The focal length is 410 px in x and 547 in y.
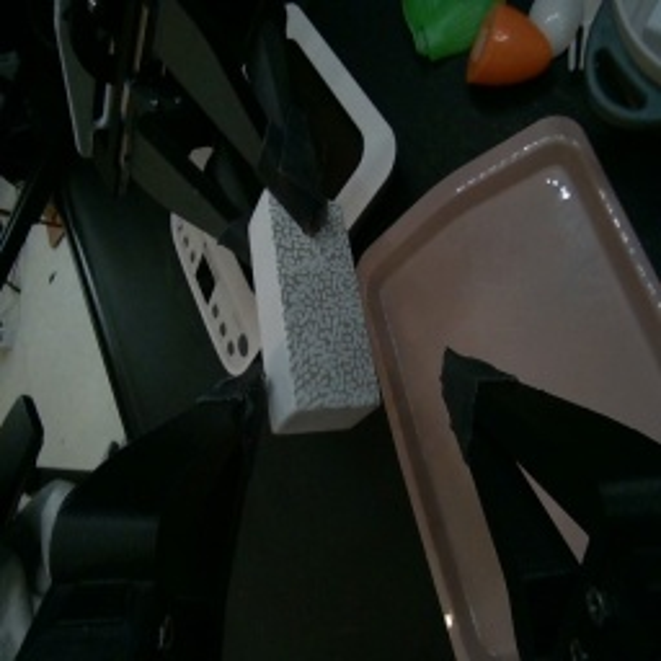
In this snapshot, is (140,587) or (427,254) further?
(427,254)

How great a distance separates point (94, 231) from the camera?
20.19 inches

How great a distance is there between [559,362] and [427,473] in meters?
0.092

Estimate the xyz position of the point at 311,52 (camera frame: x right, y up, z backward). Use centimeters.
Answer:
(-1.6, 15.7, -30.7)

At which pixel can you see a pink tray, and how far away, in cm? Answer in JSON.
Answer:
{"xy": [530, 285], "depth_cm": 24.0}

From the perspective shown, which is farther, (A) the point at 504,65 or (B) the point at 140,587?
(A) the point at 504,65

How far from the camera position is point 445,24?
0.276 metres

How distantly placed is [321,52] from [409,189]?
0.103 meters

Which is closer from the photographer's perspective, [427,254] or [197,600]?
[197,600]

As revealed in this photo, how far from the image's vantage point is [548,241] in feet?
0.781

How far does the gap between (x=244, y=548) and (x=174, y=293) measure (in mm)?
204

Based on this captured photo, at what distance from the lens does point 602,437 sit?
83 mm

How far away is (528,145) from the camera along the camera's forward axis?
0.784ft

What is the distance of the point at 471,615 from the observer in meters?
0.236

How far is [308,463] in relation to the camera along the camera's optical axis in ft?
1.016

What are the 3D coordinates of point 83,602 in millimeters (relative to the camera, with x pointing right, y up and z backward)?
(-43, -35, -69)

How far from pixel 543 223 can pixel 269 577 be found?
10.61 inches

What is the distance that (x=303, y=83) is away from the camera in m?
0.307
